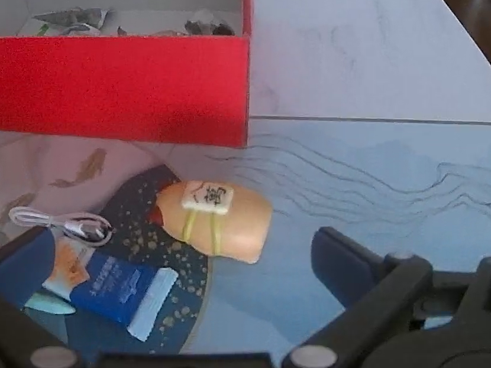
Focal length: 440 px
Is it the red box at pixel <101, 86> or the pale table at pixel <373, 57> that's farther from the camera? The pale table.
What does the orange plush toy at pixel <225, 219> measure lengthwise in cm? 7.3cm, roughly.
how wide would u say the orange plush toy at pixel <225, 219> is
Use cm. 4.7cm
